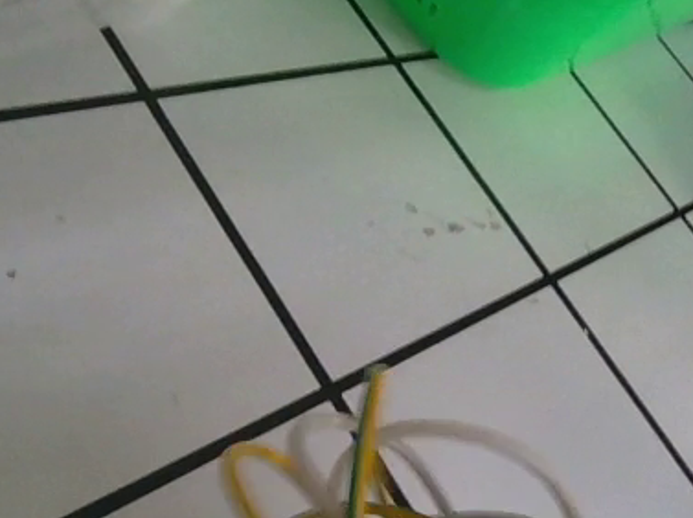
Give the 3D distance separating pixel <142, 456> and pixel <671, 406>. [cm] Format: JSON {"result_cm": 17.6}
Which is farther out, pixel <671, 406> or pixel <142, 456>? Format: JSON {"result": "pixel <671, 406>"}
From the camera, how far is pixel <511, 175>, in cm? Format: JSON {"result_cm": 26.9}
Depth estimate for pixel <462, 226>, please. [cm] Format: JSON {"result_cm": 24.2}
how far between pixel <462, 226> and pixel <670, 489>
[cm] Format: JSON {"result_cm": 10.8}
Give me the direct distance from pixel <511, 175> to pixel <34, 144>. [cm] Format: JSON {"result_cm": 16.0}
